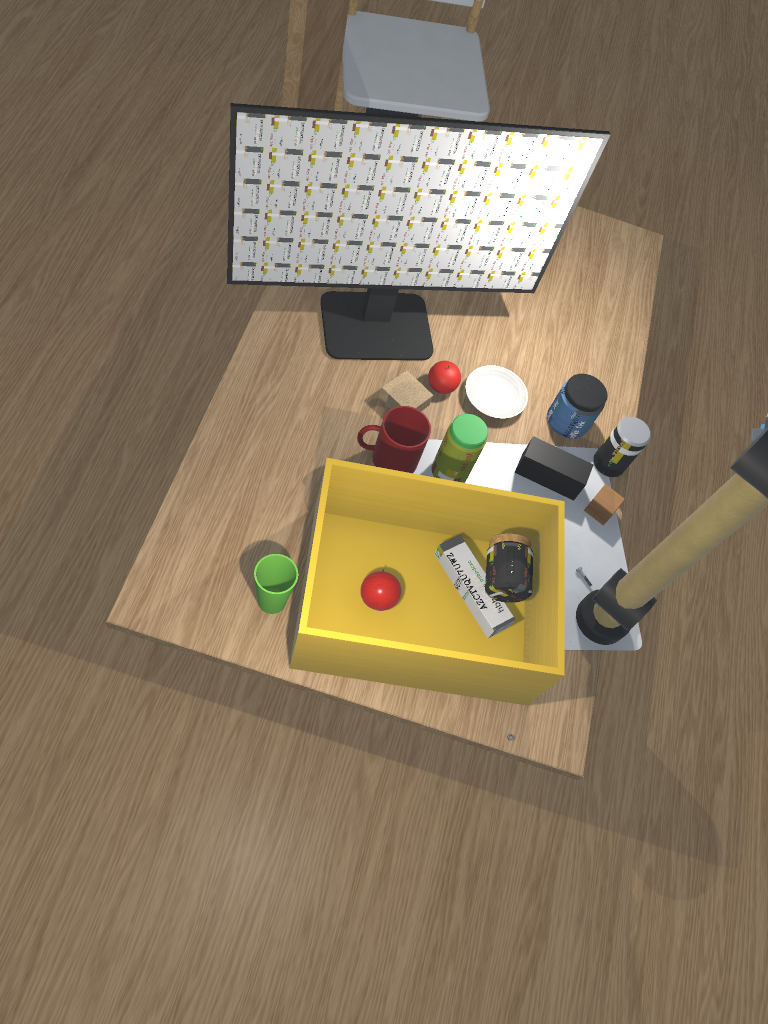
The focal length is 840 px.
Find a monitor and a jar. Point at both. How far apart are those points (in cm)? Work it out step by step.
Monitor: pixel (396, 213), depth ≈ 145.4 cm
Jar: pixel (460, 448), depth ≈ 146.1 cm
Offset across the image ≈ 41.9 cm
Depth offset = 146.1 - 145.4 = 0.7 cm
Distance = √(offset across the image² + depth offset²) = √(41.9² + 0.7²) = 41.9 cm
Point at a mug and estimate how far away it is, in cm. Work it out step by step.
Pixel: (403, 432)
Edge pixels: (367, 425), (423, 449)
Apparent span = √((423 - 367)² + (449 - 425)²) = 61 px
Real span ≈ 10.9 cm
Distance = focal length × real span / apparent span = 840 × 10.9 / 61 = 150.1 cm
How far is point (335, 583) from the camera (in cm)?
144.1
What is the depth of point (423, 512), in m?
1.462
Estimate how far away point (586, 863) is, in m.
1.997
